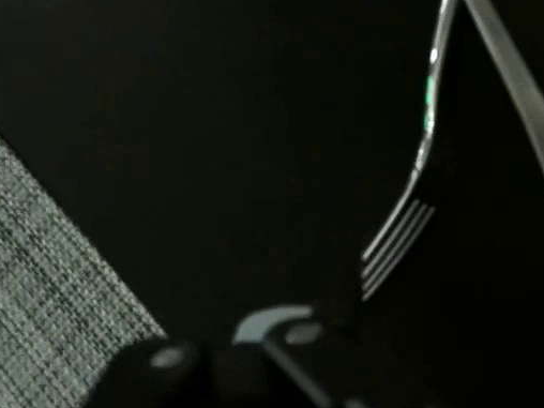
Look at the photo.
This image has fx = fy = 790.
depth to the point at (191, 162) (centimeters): 23.9
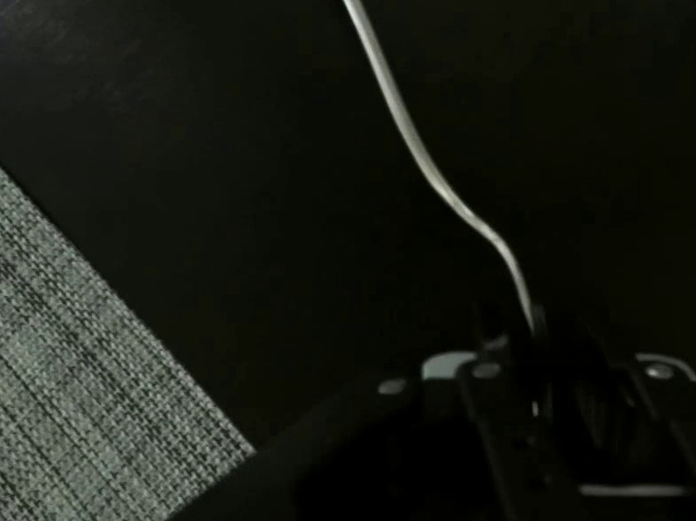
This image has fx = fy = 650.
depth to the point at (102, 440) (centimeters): 19.1
